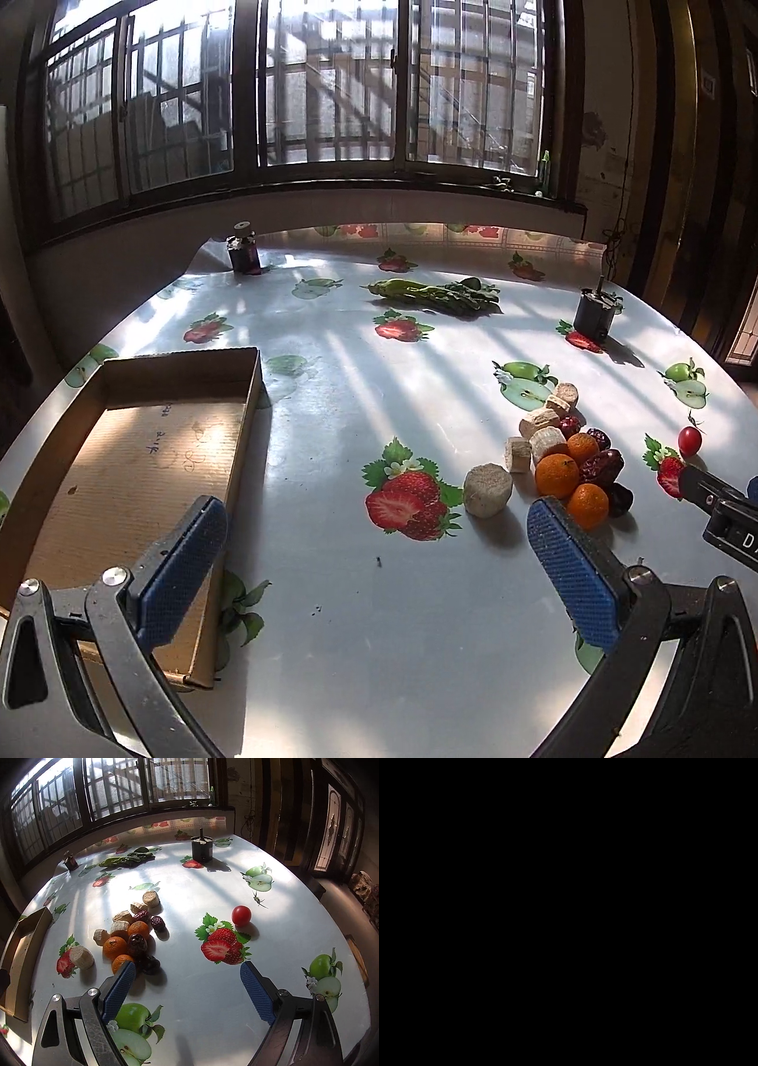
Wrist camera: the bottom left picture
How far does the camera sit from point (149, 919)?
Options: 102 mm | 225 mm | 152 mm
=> 225 mm
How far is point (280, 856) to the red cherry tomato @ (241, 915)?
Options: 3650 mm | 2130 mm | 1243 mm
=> 1243 mm
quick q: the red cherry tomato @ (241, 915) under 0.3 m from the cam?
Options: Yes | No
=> Yes
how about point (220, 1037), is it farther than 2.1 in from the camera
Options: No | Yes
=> Yes
